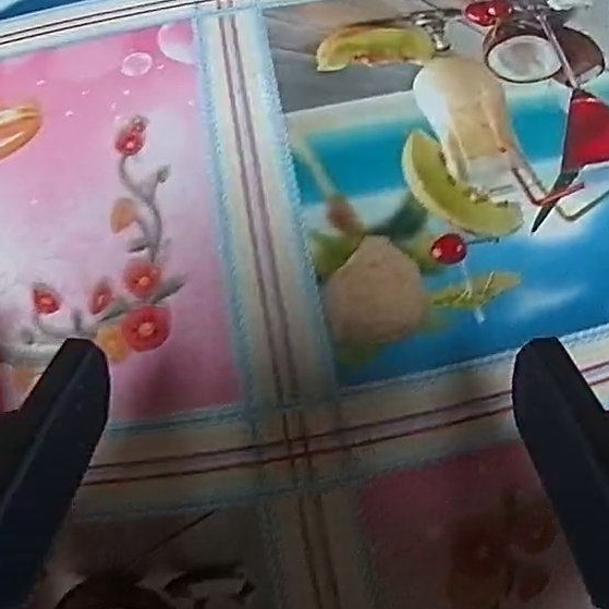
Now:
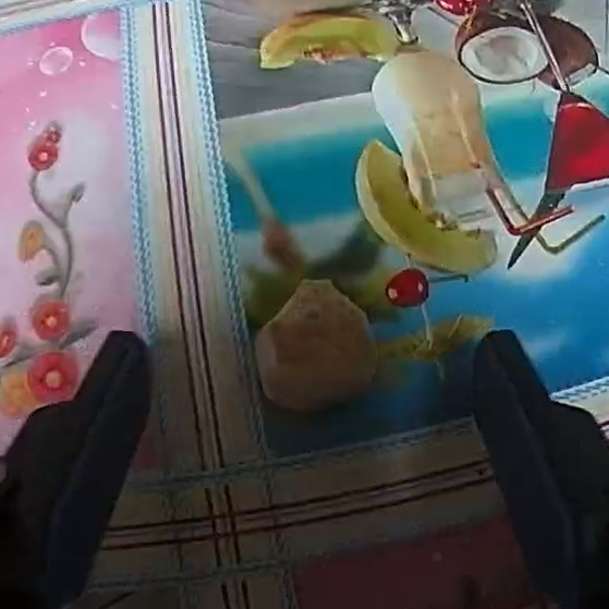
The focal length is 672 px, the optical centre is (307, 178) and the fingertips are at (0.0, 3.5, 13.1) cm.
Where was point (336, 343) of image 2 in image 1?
[391, 293]
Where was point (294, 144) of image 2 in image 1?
[349, 133]
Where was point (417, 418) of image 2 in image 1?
[460, 354]
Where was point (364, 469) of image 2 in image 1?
[418, 396]
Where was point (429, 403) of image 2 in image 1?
[470, 341]
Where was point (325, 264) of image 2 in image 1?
[379, 229]
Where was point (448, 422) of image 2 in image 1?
[486, 356]
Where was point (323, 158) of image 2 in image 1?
[374, 144]
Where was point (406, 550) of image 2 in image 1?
[457, 465]
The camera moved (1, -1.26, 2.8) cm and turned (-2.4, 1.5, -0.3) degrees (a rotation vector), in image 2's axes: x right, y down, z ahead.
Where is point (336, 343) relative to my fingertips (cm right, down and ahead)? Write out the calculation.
In image 1: (391, 293)
Lens distortion: small
With the camera's turn undone = (391, 293) rotated by (2.4, -1.5, 0.3) degrees = (372, 264)
Shift in y = 264 − 343 = -79 px
Pixels from centre = 264 − 178 = 86 px
Depth = (focal length × move down − pixels from centre × move ahead) ÷ shift = (672 × (-1.26) − 86 × 2.8) ÷ (-79) = (-846.72 − 240.8) ÷ (-79) = -1087.52 ÷ (-79) = 13.8 cm
Right of the camera = (x − centre x) × depth ÷ focal length = (336 − 307) × 13.8 ÷ 672 = 0.6 cm
Down from the camera = (y − centre y) × depth ÷ focal length = (343 − 178) × 13.8 ÷ 672 = 3.4 cm
Offset = (right, down, depth) − fingertips = (0.6, 3.4, 13.8) − (0.0, 3.5, 13.1) = (0.6, -0.1, 0.7) cm
Between the fingers? maybe
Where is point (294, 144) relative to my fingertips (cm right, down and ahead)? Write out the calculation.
In image 1: (349, 133)
Lens distortion: small
With the camera's turn undone = (349, 133) rotated by (2.4, -1.5, 0.3) degrees = (332, 105)
Shift in y = 105 − 144 = -39 px
Pixels from centre = 105 − 178 = -73 px
Depth = (focal length × move down − pixels from centre × move ahead) ÷ shift = (672 × (-1.26) − (-73) × 2.8) ÷ (-39) = (-846.72 − (-204.4)) ÷ (-39) = -642.32 ÷ (-39) = 16.5 cm
Right of the camera = (x − centre x) × depth ÷ focal length = (294 − 307) × 16.5 ÷ 672 = -0.3 cm
Down from the camera = (y − centre y) × depth ÷ focal length = (144 − 178) × 16.5 ÷ 672 = -0.8 cm
Offset = (right, down, depth) − fingertips = (-0.3, -0.8, 16.5) − (0.0, 3.5, 13.1) = (-0.3, -4.3, 3.4) cm
Between the fingers? no
